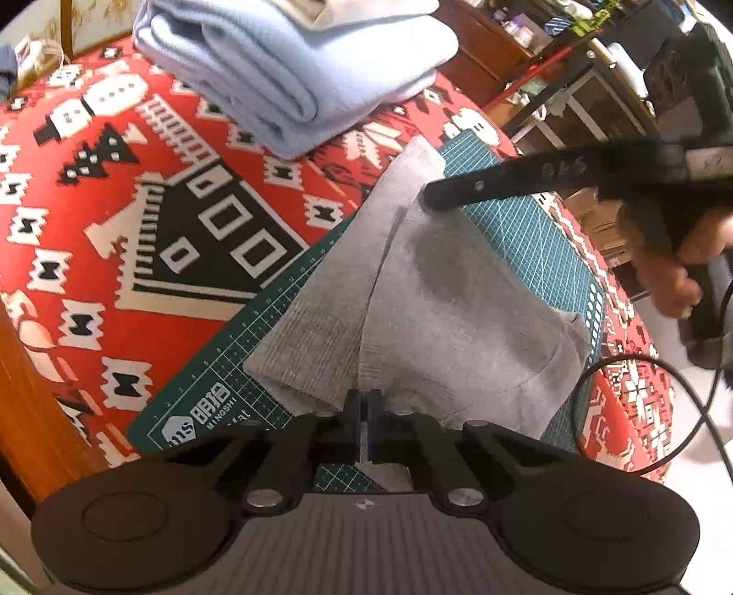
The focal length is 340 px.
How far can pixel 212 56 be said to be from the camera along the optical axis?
0.593 feet

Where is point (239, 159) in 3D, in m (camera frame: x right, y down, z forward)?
(-0.091, -0.115, 0.213)

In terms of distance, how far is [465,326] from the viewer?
0.741 ft

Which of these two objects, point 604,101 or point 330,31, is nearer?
point 330,31

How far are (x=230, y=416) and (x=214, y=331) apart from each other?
47 millimetres

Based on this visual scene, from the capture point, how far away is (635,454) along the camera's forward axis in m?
0.335

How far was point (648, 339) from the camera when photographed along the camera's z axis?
0.456 metres

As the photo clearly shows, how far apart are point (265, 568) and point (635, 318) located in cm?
62.1

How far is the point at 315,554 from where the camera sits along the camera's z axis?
4.5 cm

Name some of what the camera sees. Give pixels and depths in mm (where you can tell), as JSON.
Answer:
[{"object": "black cable", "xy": [693, 394]}, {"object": "grey garment", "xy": [449, 311], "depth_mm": 224}, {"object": "red patterned cloth", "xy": [138, 183], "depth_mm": 174}, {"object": "green cutting mat", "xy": [541, 238], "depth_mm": 355}]

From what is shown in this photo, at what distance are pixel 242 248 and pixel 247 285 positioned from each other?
25 millimetres

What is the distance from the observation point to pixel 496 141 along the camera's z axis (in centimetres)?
39.9

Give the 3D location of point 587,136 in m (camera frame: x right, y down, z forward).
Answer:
(1.048, -0.870, 1.193)

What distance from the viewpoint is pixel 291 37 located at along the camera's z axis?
16.9cm

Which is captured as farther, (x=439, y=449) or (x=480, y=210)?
(x=480, y=210)

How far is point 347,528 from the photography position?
5.2 cm

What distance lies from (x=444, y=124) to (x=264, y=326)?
0.321 metres

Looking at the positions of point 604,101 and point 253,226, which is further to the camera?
point 604,101
